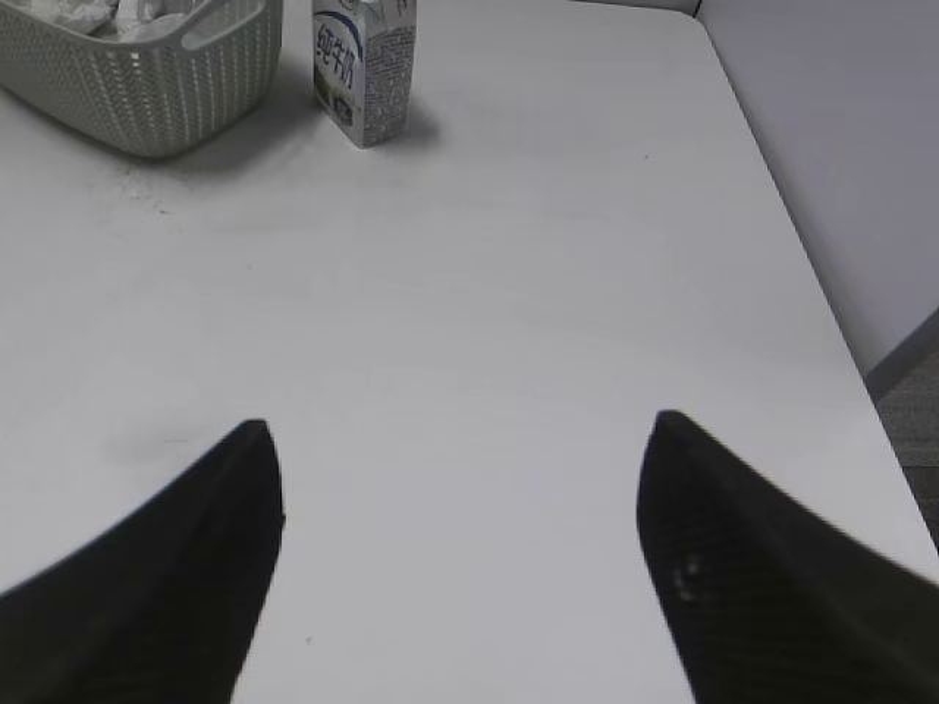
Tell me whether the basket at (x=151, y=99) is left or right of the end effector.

left

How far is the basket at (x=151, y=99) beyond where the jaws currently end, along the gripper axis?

~32.3 cm

